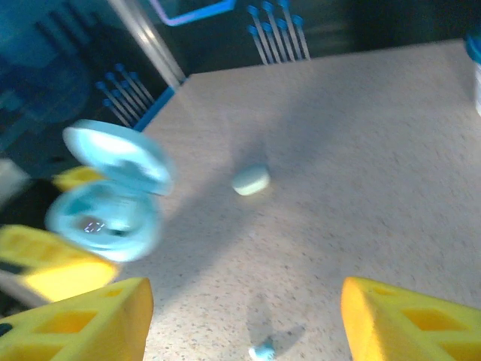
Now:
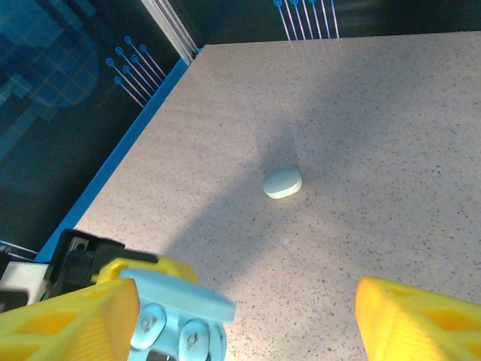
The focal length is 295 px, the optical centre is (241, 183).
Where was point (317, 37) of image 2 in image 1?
[288, 59]
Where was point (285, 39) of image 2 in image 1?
[261, 63]
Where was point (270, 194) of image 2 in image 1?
[240, 192]
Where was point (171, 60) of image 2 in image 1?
[160, 88]
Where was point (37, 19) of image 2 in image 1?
[34, 43]
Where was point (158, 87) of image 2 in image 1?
[146, 111]
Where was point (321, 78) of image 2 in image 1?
[292, 92]
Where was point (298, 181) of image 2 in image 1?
[267, 178]
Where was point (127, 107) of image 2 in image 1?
hidden
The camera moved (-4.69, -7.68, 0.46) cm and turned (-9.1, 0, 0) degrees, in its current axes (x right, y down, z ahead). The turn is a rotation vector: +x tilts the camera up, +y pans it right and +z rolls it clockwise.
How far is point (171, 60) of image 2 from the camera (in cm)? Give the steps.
Match in image 1: (160, 88)
Lens distortion: small
Corrected for the turn = (160, 88) rotated by (9.1, 0, 0) degrees = (155, 33)
Disparity in y = 33 − 60 = -27 px
Pixels from centre = 33 − 183 = -150 px
Depth = (focal length × move down − pixels from centre × move ahead) ÷ disparity = (295 × (-7.68) − (-150) × 0.46) ÷ (-27) = (-2265.6 − (-69)) ÷ (-27) = -2196.6 ÷ (-27) = 81.4 cm
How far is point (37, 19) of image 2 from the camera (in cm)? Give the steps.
Match in image 1: (34, 43)
Lens distortion: small
Corrected for the turn = (34, 43) rotated by (9.1, 0, 0) degrees = (14, -20)
Disparity in y = -20 − 19 = -39 px
Pixels from centre = -20 − 183 = -203 px
Depth = (focal length × move down − pixels from centre × move ahead) ÷ disparity = (295 × (-7.68) − (-203) × 0.46) ÷ (-39) = (-2265.6 − (-93.38)) ÷ (-39) = -2172.22 ÷ (-39) = 55.7 cm
